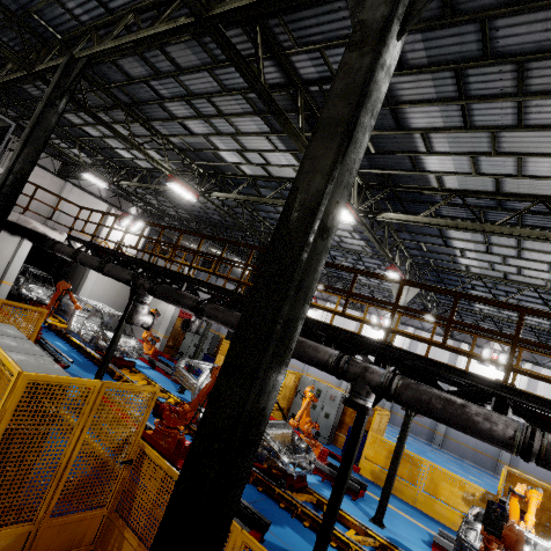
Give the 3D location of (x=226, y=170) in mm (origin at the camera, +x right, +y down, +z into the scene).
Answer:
(-2172, -4556, 15641)

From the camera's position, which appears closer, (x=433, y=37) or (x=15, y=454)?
(x=15, y=454)

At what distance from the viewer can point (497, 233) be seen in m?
9.91

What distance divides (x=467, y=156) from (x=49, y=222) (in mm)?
26335

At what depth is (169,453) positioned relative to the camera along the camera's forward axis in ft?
24.8

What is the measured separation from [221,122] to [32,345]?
29.5 ft

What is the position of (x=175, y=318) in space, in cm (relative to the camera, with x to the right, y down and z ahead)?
(-582, 244, 2110)

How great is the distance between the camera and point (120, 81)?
11252 mm

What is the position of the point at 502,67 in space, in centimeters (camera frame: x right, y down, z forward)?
(387, -358, 642)

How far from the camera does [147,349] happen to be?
17456 mm

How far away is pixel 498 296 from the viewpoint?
19332 millimetres

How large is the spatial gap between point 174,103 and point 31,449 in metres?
10.5

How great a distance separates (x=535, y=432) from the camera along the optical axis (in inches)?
223

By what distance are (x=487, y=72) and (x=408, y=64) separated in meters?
1.36

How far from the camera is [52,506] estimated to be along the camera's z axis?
14.7ft

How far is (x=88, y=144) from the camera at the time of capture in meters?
18.9

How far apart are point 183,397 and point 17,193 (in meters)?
9.29

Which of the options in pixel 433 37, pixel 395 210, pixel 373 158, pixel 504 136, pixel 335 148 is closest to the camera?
pixel 335 148

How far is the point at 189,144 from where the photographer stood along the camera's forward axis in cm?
1423

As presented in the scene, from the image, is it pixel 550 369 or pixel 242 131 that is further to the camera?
pixel 550 369

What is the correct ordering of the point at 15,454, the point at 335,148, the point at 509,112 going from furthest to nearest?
1. the point at 509,112
2. the point at 15,454
3. the point at 335,148

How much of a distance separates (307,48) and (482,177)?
569 cm

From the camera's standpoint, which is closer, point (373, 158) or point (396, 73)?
point (396, 73)
